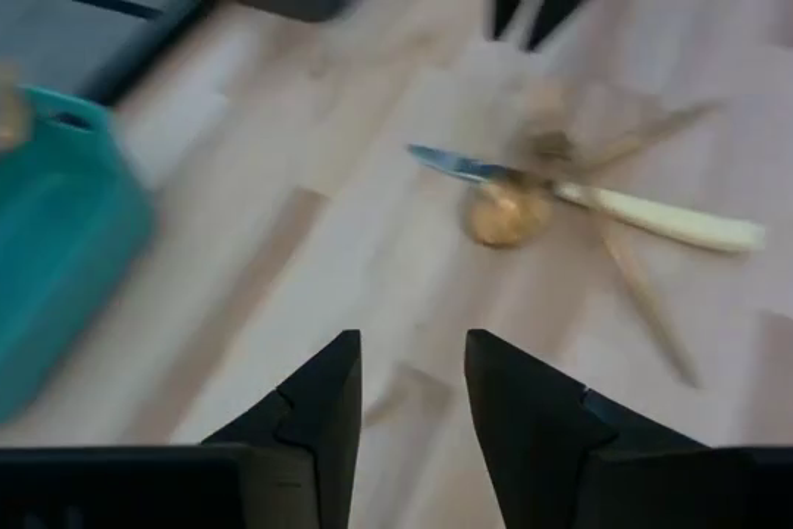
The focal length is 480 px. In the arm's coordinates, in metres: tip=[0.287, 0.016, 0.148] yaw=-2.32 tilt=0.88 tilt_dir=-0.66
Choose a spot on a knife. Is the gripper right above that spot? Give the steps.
Knife: pixel (720, 234)
Going straight down, the gripper lands at: (424, 460)
Gap right in the image ≈ 0.179 m
Gap up in the image ≈ 0.119 m
Image right, in the arm's axes = (cos(yaw), sin(yaw)) = (cos(-2.32), sin(-2.32)) = (-0.681, -0.732)
Image up, in the arm's axes = (-sin(yaw), cos(yaw)) = (0.732, -0.681)
Move = gap right * image right + gap up * image up = 0.179 * (-0.681, -0.732) + 0.119 * (0.732, -0.681) = (-0.035, -0.212) m
Target = tip + move = (0.287, 0.016) + (-0.035, -0.212) = (0.252, -0.196) m
Distance to move = sqrt((-0.035)^2 + (-0.212)^2) = 0.215 m
Lined up (within 0.02 m)? 0.215 >= 0.02, so no
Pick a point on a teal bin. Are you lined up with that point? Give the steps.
Teal bin: pixel (66, 218)
Going straight down, the gripper lands at: (424, 460)
Gap right in the image ≈ -0.253 m
Gap up in the image ≈ 0.169 m
Image right, in the arm's axes = (cos(yaw), sin(yaw)) = (cos(-2.32), sin(-2.32)) = (-0.681, -0.732)
Image up, in the arm's axes = (-sin(yaw), cos(yaw)) = (0.732, -0.681)
Move = gap right * image right + gap up * image up = -0.253 * (-0.681, -0.732) + 0.169 * (0.732, -0.681) = (0.296, 0.070) m
Target = tip + move = (0.287, 0.016) + (0.296, 0.070) = (0.583, 0.086) m
Distance to move = sqrt(0.296^2 + 0.070^2) = 0.304 m
Lined up (within 0.02 m)? 0.304 >= 0.02, so no
